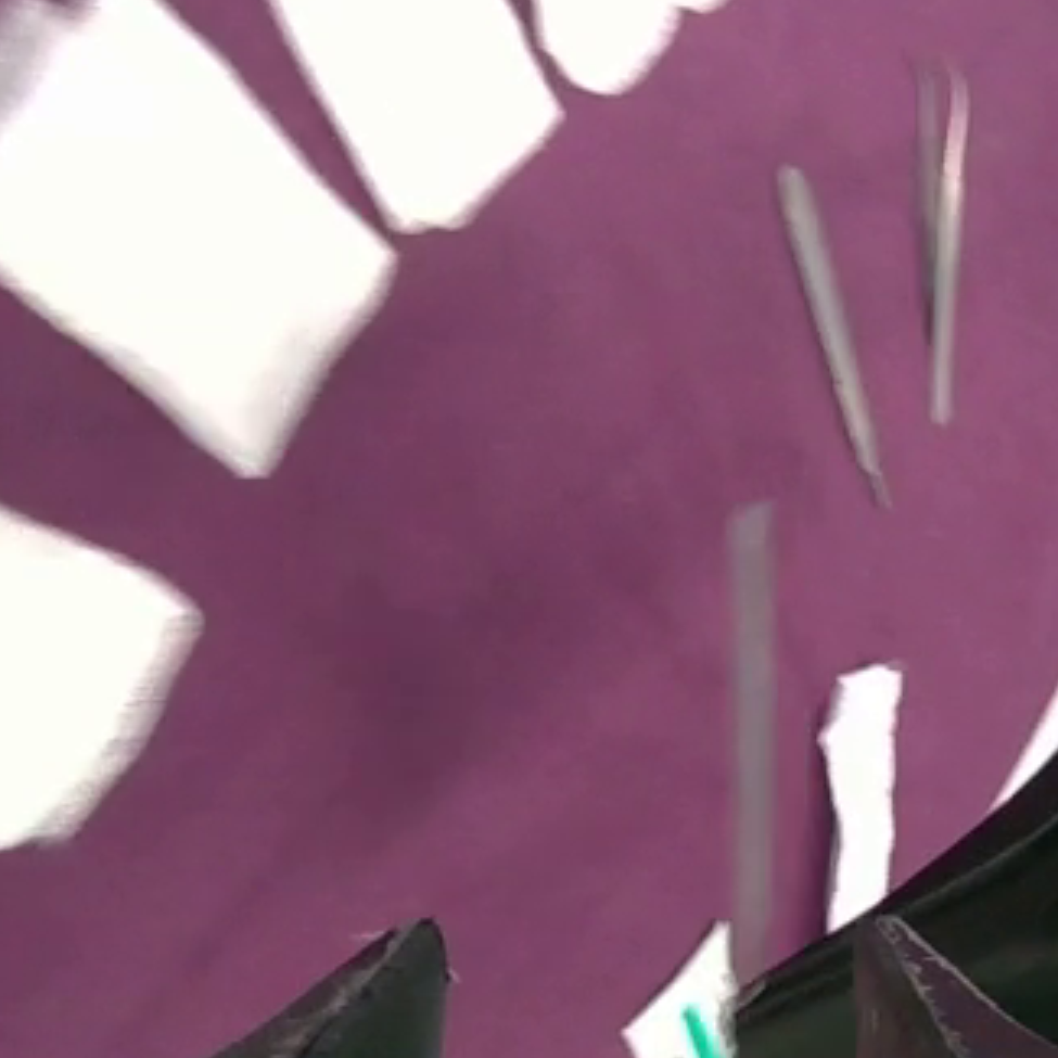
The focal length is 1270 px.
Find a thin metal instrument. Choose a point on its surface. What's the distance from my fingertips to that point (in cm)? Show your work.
Where the fingertips would meet: pixel (650, 930), depth ≈ 14.8 cm
Thin metal instrument: pixel (942, 105), depth ≈ 38.4 cm
Ahead = object depth - fingertip depth = 38.4 - 14.8 = 23.6 cm
Right of the fingertips ≈ 7.6 cm
Down from the fingertips ≈ -21.1 cm
Total distance = sqrt(ahead^2 + right^2 + down^2) = sqrt(23.6^2 + 7.6^2 + (-21.1)^2) = 32.6 cm
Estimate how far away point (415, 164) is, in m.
0.237
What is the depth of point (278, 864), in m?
0.255
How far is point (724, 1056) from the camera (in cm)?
42.3
